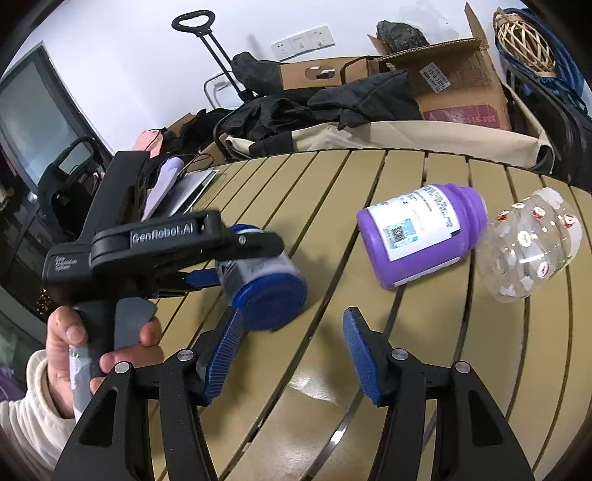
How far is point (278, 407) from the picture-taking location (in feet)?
0.481

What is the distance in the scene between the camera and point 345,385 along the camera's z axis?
0.140 metres

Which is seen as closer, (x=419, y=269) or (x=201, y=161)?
(x=419, y=269)

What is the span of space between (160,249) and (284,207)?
208mm

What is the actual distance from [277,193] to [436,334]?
0.270m

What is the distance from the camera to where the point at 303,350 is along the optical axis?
17.1cm

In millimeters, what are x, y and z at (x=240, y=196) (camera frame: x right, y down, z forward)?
(-88, -91, 368)

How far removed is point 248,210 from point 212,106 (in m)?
1.067

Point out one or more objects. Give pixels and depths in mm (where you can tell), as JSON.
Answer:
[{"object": "clear patterned jar", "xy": [525, 244]}, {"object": "beige bag", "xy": [407, 133], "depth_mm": 278}, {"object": "purple jar", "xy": [422, 232], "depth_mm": 124}, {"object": "laptop", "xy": [188, 188], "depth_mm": 445}]

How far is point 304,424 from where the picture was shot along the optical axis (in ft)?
0.428

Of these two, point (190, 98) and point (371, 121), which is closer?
point (371, 121)

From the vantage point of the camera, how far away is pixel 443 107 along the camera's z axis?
0.285 metres

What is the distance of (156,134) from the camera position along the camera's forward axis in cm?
112.9

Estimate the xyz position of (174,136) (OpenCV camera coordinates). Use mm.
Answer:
(-829, -804, 1296)

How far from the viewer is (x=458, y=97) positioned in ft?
0.837

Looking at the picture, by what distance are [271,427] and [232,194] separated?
1.165ft

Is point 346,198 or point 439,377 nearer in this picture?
point 439,377

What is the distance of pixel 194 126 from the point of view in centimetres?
67.4
